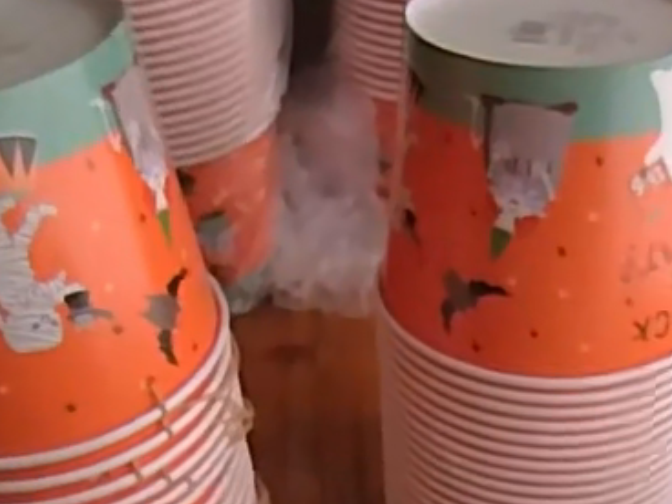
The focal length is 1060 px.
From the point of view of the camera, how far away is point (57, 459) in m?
0.40

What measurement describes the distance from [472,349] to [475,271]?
0.04 meters

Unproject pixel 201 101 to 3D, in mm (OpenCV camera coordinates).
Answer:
(-81, -89, 651)

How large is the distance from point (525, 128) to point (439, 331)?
10.2cm

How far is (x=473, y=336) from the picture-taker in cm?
46.1

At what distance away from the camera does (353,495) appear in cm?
60.4

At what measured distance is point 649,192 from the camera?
1.389 ft

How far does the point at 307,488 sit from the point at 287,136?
0.28m

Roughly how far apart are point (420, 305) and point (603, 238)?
0.09m

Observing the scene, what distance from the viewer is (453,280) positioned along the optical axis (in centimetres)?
45.7

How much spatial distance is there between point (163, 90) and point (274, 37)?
0.10 metres

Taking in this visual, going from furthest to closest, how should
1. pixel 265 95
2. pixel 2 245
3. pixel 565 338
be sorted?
pixel 265 95 → pixel 565 338 → pixel 2 245

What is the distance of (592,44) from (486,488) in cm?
20.7

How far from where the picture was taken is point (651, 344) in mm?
457

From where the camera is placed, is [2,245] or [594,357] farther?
[594,357]

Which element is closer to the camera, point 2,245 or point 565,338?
point 2,245

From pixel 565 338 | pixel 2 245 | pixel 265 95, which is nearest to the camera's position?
pixel 2 245

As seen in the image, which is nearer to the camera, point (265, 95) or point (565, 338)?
point (565, 338)

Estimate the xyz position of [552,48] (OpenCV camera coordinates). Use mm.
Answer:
(88, -82, 445)

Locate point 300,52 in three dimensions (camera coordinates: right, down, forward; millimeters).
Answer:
(-27, -150, 823)

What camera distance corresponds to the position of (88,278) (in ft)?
1.23

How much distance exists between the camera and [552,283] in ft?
1.42

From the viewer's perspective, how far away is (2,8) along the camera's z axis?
1.363 ft
